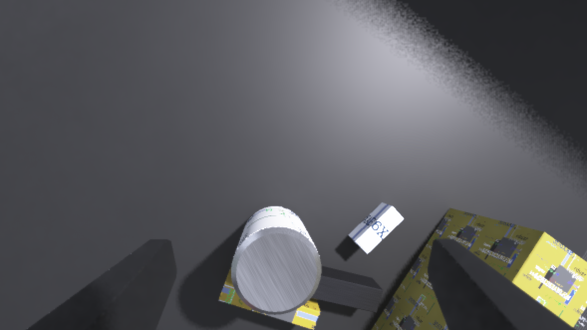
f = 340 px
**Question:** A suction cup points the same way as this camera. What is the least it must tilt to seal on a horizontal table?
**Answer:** 4 degrees

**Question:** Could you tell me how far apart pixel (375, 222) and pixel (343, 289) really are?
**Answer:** 74 mm

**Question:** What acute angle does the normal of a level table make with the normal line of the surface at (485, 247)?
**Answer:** 90 degrees

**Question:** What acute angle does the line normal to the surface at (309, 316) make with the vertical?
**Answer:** 0 degrees

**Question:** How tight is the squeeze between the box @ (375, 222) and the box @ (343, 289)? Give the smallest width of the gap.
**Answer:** 31 mm

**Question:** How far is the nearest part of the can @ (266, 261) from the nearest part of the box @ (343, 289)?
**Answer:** 9 mm

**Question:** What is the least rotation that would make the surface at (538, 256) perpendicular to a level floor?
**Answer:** 90 degrees

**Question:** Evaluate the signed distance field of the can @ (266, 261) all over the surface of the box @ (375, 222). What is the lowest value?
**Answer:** 48 mm

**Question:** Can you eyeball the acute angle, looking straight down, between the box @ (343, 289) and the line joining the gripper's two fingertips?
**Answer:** 15 degrees

